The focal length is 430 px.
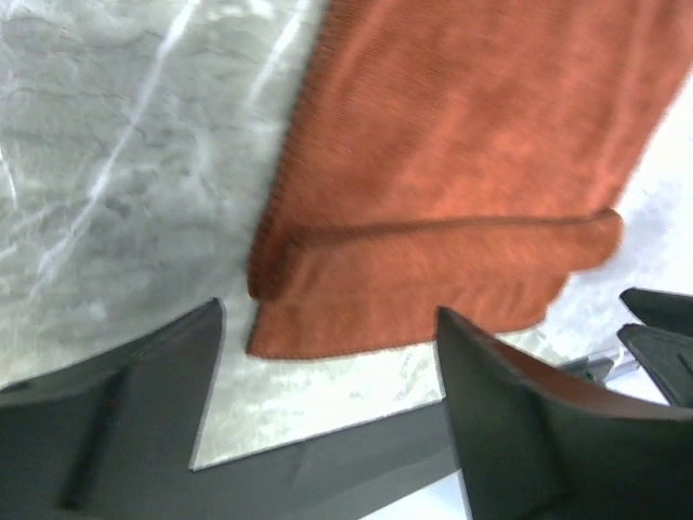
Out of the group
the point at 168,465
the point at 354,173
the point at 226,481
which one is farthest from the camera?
the point at 226,481

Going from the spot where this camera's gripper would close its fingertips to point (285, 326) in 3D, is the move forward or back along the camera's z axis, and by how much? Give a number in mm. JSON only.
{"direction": "forward", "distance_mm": 54}

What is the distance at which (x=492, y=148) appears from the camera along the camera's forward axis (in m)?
0.22

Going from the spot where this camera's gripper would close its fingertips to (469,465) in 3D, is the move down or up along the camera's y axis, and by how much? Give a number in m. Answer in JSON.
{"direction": "down", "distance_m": 0.035}

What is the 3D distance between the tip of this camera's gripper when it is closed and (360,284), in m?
0.06

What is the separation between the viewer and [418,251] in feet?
0.74

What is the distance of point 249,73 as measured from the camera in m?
0.14

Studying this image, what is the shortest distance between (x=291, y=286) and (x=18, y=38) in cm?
11.6

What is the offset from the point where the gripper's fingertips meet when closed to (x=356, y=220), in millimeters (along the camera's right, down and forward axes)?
(11, -37, 45)

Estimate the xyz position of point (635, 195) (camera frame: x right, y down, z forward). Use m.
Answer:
(0.254, -0.059, 0.367)

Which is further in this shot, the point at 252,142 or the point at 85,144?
the point at 252,142

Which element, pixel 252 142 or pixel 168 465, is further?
pixel 252 142

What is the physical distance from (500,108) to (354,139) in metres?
0.09

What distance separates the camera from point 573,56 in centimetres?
22.2

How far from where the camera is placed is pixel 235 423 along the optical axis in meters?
0.22

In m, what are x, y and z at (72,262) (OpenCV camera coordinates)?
(-0.091, 0.000, 0.139)

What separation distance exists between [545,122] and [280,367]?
19.8cm

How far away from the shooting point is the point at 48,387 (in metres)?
0.07

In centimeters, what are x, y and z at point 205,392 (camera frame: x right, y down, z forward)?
(-4.4, 4.1, 13.2)

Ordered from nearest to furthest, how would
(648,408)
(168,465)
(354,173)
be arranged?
(648,408) → (168,465) → (354,173)

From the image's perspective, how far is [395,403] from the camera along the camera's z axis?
309 mm

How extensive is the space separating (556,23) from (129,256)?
0.22 meters

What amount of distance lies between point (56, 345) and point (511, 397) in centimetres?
15.2

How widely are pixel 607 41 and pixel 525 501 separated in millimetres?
253

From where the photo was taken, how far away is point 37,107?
11.5 cm

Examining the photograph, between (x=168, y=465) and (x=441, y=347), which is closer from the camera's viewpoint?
(x=168, y=465)

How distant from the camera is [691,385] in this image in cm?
27.8
